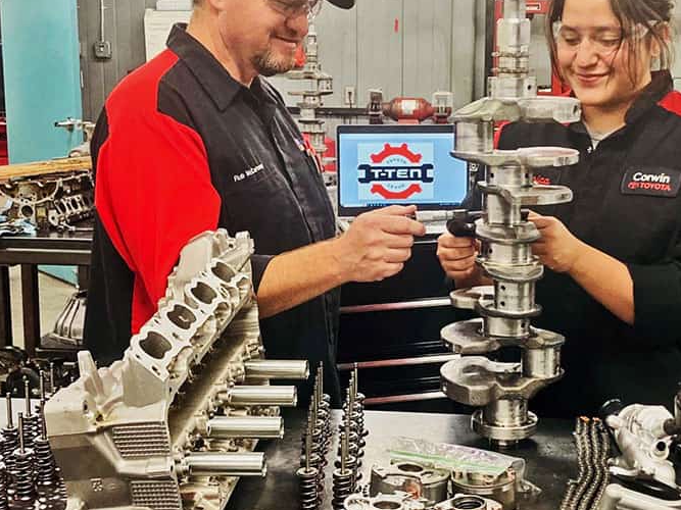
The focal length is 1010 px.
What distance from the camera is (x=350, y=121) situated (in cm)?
575

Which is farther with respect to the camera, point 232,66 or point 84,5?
point 84,5

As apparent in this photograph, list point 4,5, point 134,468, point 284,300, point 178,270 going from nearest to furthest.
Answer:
point 134,468, point 178,270, point 284,300, point 4,5

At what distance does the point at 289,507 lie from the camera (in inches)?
55.4

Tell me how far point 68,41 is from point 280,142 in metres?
4.31

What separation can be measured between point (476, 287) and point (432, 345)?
5.24 feet

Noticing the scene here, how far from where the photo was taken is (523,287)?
1.54 meters

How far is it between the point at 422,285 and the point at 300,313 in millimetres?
1374

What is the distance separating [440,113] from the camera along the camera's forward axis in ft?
14.8

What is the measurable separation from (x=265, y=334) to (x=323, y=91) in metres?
2.56

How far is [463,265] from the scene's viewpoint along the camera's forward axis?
1781mm

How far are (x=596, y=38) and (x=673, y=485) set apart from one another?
929mm

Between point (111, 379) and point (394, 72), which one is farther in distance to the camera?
point (394, 72)

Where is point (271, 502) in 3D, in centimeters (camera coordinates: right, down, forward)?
(-10, 35, 143)

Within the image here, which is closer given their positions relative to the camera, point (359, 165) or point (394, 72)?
point (359, 165)

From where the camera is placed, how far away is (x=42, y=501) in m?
1.42

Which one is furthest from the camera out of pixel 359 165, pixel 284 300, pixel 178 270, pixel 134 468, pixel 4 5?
pixel 4 5

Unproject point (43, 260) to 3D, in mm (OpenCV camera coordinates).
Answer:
(-1044, 20, 3587)

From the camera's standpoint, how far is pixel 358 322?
3.34m

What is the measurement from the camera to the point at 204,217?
1694mm

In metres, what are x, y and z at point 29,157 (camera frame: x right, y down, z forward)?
(-1.92, -0.60, 6.30)

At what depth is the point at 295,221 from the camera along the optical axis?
6.36 ft

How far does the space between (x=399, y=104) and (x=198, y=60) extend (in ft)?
9.23
